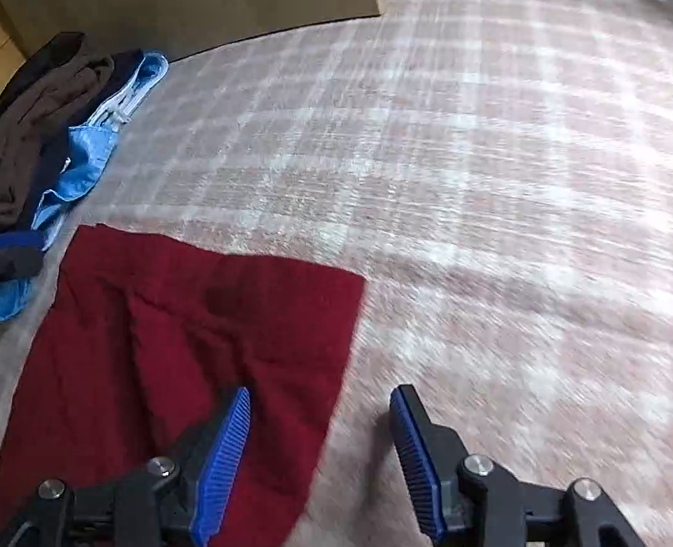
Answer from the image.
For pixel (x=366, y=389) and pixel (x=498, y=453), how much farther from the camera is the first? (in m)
around 0.027 meters

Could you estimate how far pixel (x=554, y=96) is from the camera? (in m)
around 0.183 meters

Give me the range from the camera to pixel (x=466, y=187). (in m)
around 0.173 meters

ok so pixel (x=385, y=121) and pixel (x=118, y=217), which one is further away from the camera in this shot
pixel (x=118, y=217)

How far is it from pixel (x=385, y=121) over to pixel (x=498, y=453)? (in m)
around 0.181 meters

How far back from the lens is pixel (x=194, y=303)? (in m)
around 0.186 meters

